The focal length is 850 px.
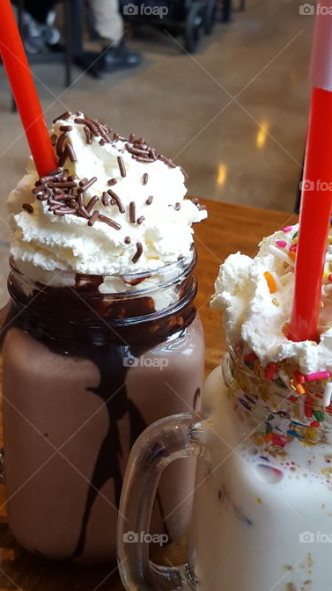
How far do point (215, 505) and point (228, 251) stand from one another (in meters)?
0.55

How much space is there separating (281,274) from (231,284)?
0.03 m

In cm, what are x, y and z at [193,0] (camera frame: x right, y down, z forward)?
(15, -165, 478)

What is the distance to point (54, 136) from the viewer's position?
1.99 feet

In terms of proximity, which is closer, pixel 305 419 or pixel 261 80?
pixel 305 419

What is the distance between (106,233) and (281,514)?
206 millimetres

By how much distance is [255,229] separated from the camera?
44.2 inches

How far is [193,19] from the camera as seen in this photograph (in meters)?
4.78

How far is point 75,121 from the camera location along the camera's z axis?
0.61 meters

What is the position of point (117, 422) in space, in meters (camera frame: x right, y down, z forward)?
(-0.03, 0.09, 0.60)

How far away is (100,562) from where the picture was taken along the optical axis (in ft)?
2.17

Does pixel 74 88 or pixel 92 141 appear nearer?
pixel 92 141

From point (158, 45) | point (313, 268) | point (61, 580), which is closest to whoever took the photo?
point (313, 268)

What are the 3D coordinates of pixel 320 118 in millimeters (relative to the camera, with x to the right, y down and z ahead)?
(70, -80, 383)

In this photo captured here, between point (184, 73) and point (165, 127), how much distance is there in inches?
36.9

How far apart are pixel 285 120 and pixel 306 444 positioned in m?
3.45

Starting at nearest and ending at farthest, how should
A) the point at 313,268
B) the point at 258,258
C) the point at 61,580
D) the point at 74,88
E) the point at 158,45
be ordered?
the point at 313,268 → the point at 258,258 → the point at 61,580 → the point at 74,88 → the point at 158,45

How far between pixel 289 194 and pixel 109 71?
1.72m

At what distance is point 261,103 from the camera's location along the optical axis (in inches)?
159

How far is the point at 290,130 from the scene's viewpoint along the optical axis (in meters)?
3.67

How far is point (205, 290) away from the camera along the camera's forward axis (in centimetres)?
95

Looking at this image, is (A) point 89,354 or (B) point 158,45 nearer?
(A) point 89,354

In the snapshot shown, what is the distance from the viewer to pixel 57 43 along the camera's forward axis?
4.74 meters
